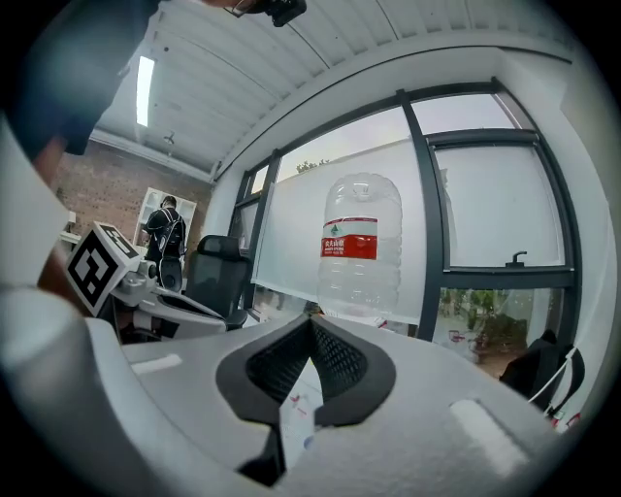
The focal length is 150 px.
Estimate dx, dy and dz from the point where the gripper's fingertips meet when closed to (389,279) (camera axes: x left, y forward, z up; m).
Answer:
(-0.194, 0.213, -0.027)

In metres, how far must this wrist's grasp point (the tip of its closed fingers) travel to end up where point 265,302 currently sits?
1.587

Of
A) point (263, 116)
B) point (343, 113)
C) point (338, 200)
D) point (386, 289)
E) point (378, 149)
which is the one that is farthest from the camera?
point (263, 116)

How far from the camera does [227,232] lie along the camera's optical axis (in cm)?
222.5

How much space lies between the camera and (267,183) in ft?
5.754

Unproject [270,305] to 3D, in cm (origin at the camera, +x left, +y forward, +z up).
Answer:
(42.5, 145.3, -63.1)

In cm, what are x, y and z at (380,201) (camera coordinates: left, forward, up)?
(-17.6, 33.9, 11.0)

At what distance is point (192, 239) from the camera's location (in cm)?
247.2

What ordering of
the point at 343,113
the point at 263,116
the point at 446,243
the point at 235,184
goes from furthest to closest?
the point at 235,184 → the point at 263,116 → the point at 343,113 → the point at 446,243

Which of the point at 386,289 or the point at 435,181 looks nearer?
the point at 386,289

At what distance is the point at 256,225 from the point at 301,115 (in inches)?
53.77

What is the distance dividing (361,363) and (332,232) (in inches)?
13.35

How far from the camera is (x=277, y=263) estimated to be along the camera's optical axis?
1419 millimetres

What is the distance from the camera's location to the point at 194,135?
1720 mm

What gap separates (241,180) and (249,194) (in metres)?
0.496

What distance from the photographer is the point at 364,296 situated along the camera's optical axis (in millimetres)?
318

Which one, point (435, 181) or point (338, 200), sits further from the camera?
point (435, 181)

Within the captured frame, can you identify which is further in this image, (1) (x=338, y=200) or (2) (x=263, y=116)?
(2) (x=263, y=116)

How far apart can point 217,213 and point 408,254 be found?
8.257ft

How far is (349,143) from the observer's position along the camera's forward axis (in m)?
1.129

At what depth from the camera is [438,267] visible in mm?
550

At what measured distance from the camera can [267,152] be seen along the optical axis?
1922mm

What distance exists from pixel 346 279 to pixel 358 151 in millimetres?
1144

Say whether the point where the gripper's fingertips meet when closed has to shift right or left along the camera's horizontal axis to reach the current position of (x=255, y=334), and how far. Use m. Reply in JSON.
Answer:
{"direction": "left", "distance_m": 0.022}

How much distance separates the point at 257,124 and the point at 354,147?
1496 mm

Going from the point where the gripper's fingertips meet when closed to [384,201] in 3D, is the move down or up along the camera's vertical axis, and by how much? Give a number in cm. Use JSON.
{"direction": "up", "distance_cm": 16.4}

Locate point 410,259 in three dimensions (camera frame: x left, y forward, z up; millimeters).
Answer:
(-537, 695, -77)
